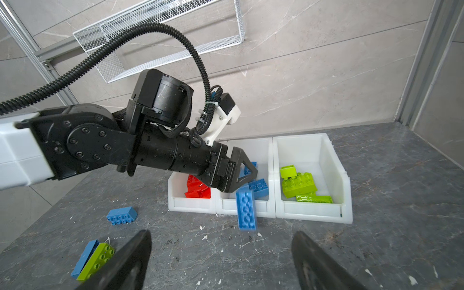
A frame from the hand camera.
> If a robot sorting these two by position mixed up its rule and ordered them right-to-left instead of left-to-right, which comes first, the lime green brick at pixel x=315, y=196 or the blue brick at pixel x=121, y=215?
the lime green brick
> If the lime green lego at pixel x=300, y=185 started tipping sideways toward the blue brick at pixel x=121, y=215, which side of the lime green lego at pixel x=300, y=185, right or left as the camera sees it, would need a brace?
left
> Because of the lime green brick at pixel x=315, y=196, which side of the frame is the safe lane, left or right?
left
